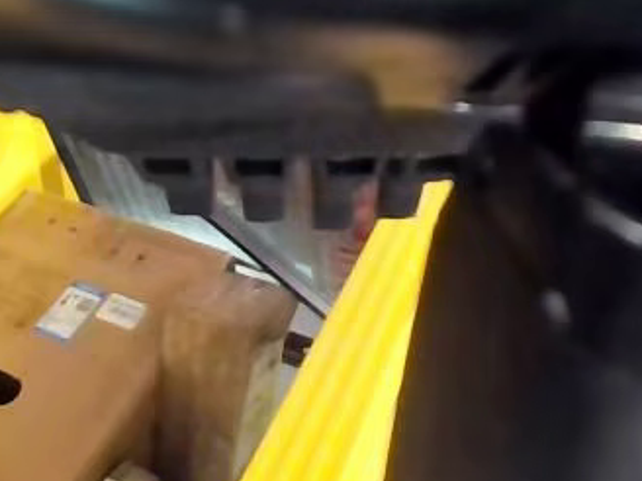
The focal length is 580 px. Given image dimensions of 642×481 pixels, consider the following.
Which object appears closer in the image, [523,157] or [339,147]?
[523,157]

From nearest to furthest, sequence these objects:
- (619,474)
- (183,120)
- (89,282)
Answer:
(619,474) < (183,120) < (89,282)

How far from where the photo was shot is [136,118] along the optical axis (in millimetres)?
67

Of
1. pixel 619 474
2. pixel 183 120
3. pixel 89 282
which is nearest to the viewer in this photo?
pixel 619 474

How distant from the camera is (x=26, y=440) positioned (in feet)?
1.537

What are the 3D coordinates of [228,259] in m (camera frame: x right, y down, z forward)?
(-0.092, 0.020, 0.567)

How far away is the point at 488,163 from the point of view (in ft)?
0.205

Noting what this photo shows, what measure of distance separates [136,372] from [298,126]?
47.1 centimetres

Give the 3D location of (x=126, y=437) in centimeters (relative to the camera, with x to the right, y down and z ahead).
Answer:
(-16.3, 16.5, 47.5)

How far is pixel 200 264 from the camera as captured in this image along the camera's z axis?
564mm

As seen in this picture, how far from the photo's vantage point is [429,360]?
67mm

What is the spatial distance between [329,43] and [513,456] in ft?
0.127

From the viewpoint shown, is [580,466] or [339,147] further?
[339,147]

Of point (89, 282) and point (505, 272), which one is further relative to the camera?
point (89, 282)

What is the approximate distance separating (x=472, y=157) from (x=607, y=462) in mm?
36

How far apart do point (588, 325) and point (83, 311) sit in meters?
0.564

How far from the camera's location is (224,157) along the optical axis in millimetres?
86

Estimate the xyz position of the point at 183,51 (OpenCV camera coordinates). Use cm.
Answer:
(-1.2, -1.6, 5.1)

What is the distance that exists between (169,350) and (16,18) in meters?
0.472

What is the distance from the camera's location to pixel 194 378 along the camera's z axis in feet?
1.609

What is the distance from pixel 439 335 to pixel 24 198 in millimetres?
704

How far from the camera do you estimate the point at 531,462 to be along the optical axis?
48 mm

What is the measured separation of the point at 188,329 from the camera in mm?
487
